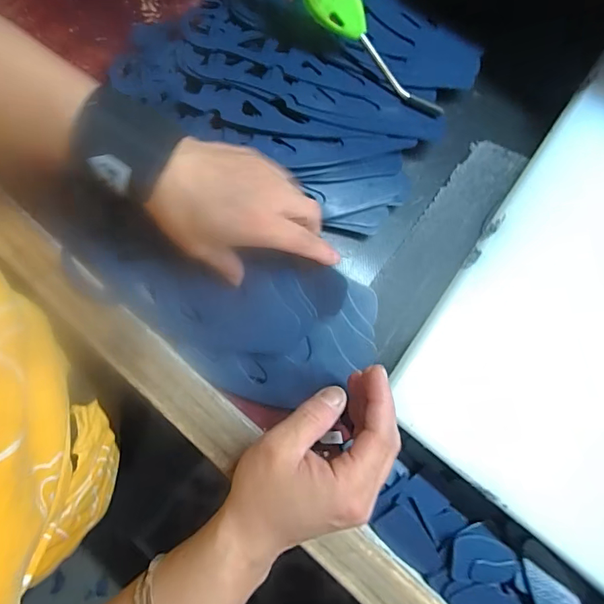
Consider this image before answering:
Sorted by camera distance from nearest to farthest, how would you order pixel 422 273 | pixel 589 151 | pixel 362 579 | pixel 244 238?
1. pixel 244 238
2. pixel 362 579
3. pixel 422 273
4. pixel 589 151

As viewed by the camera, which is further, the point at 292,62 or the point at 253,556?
the point at 292,62

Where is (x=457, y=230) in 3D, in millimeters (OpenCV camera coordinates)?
(125, -63, 369)

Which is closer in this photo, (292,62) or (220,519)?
(220,519)

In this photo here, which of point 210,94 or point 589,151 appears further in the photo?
point 589,151

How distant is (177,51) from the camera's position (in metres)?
0.342

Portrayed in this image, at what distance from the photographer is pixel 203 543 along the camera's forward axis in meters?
0.266

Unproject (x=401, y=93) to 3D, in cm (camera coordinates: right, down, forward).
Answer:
(8.4, -18.0, 35.7)

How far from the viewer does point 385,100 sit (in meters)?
0.357

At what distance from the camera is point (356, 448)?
256mm

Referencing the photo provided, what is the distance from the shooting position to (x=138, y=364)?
0.303 meters

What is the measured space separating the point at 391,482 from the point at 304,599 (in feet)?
3.028

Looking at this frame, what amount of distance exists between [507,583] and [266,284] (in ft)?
0.829

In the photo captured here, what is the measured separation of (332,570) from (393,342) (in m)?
0.153

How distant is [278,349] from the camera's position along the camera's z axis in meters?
0.326

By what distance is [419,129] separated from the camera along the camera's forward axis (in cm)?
35.3

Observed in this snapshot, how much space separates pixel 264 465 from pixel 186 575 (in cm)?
7.8

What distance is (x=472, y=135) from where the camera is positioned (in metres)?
0.396

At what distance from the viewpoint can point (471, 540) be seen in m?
0.334

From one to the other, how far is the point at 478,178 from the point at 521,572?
0.288m

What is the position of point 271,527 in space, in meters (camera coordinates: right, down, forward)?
(-0.019, 0.118, 0.252)

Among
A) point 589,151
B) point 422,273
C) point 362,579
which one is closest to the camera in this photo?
point 362,579

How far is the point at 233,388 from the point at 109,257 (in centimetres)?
13.8
